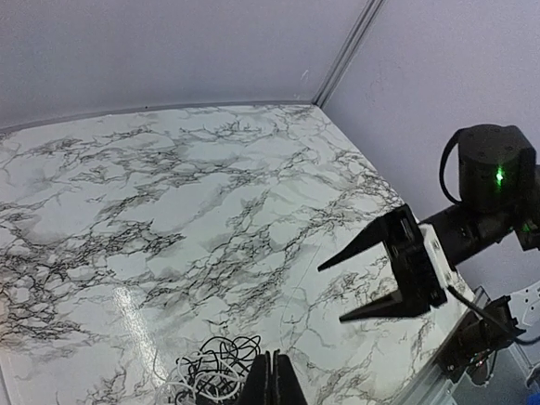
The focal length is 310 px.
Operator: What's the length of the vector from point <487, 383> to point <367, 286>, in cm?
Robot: about 36.1 cm
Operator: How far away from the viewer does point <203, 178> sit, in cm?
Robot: about 55.4 cm
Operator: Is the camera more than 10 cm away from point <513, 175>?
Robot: yes
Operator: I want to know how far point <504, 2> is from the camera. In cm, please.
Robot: about 46.9 cm
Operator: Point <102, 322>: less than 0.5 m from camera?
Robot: yes
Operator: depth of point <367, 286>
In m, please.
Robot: about 0.528 m
